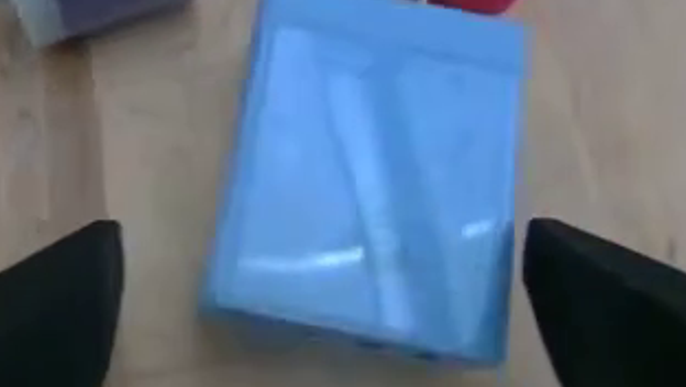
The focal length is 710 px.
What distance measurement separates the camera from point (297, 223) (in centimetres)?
10.2

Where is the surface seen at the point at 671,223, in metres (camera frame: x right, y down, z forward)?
(0.061, 0.005, 0.144)

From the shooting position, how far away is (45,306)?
7.4 cm

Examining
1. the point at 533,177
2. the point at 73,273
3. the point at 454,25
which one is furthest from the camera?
the point at 533,177

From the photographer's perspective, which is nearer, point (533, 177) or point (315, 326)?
point (315, 326)

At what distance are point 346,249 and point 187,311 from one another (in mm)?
34

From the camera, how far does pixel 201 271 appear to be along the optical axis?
0.123m

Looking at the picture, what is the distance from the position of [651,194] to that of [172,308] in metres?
0.093

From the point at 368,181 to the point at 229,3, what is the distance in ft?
0.183

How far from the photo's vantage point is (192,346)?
119 millimetres

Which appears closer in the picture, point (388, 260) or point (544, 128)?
point (388, 260)

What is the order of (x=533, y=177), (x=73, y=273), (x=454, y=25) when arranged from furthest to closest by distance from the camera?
(x=533, y=177) → (x=454, y=25) → (x=73, y=273)

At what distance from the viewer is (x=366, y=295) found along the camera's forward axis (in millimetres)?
102

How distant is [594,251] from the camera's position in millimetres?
97

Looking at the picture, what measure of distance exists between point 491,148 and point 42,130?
7.8cm

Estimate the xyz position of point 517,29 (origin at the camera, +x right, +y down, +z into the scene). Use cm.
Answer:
(2.8, -2.7, 11.7)

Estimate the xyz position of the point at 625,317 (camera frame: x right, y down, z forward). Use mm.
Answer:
(32, 14, 87)

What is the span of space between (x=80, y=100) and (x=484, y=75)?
0.072 m

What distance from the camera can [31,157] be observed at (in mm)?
122

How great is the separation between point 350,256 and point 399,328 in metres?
0.012

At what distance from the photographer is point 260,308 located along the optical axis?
98 mm

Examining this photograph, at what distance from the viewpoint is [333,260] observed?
0.102 metres

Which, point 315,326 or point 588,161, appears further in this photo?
point 588,161
